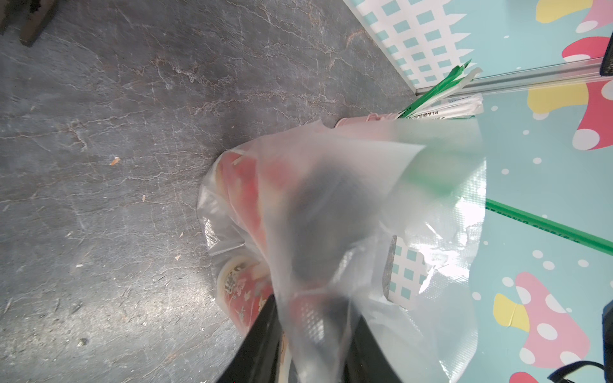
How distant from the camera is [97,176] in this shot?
19.0 centimetres

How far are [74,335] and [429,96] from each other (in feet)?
1.562

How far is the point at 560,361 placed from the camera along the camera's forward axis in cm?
47.9

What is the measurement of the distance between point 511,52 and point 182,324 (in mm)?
811

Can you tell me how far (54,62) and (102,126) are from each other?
0.049 metres

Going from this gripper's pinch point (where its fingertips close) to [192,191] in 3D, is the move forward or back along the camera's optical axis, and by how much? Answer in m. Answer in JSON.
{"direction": "forward", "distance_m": 0.151}

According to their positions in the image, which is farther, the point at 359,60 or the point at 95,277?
the point at 359,60

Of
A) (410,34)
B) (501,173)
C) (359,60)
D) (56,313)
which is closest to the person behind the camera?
(56,313)

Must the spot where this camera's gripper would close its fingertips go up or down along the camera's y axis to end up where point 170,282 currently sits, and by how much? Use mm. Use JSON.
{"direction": "down", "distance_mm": 52}

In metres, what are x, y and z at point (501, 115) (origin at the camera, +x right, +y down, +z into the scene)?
(0.538, -0.185, 0.595)

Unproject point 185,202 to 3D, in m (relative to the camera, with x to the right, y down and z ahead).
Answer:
(-0.139, 0.017, 0.242)

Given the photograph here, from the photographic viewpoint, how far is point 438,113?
0.345 metres

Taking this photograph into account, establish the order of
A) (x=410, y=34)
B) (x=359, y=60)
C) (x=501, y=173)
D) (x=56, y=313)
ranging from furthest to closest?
1. (x=501, y=173)
2. (x=410, y=34)
3. (x=359, y=60)
4. (x=56, y=313)

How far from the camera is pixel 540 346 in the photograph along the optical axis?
0.501 metres

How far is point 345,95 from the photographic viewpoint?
0.426 metres

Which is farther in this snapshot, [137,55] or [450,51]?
[450,51]

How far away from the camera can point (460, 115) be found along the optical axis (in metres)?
0.333

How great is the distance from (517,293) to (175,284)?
0.751 m

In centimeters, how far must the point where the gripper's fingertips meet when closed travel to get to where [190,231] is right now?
20.6

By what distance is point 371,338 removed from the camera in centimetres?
6.9

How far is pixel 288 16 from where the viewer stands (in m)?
0.311

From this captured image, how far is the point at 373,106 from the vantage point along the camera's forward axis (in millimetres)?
508

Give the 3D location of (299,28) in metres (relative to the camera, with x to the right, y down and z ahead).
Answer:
(-0.013, -0.226, 0.328)

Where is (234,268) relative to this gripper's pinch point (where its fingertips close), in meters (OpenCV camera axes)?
(-0.086, 0.041, 0.157)

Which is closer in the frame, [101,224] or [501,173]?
[101,224]

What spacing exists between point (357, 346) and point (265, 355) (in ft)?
0.094

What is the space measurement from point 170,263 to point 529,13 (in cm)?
71.0
